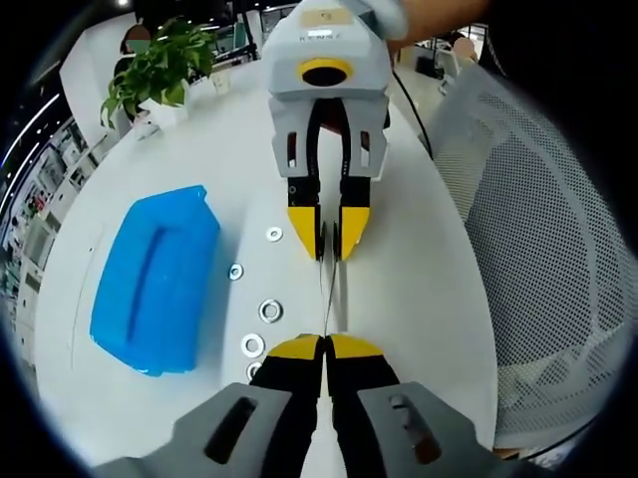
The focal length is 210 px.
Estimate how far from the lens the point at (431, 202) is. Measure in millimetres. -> 210 millimetres.
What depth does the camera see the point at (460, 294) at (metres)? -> 0.153 metres.
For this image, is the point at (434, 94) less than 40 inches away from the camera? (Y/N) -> N.
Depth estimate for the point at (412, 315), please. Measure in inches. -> 5.9 inches.
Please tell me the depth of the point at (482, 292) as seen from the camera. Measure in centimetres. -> 15.1 centimetres.
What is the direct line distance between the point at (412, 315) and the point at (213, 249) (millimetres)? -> 192 millimetres.
